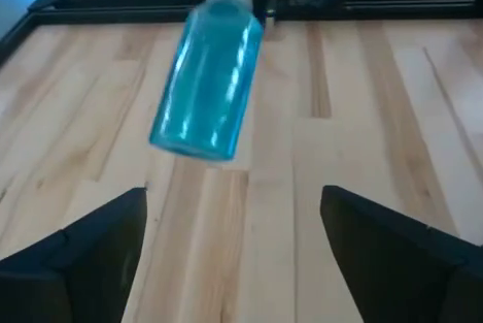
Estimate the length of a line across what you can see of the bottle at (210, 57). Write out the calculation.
Real span ≈ 3.3 cm
Endpoints: (177, 50), (253, 68)
Apparent span = √((253 - 177)² + (68 - 50)²) = 78 px
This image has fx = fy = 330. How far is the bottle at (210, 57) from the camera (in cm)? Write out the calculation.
Depth = focal length · real span / apparent span = 330 · 3.3 / 78 = 14.0 cm
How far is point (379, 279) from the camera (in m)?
0.078
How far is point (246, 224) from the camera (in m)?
0.303
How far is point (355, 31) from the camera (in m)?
0.489
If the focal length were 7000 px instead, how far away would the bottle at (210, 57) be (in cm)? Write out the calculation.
Depth = focal length · real span / apparent span = 7000 · 3.3 / 78 = 296.2 cm
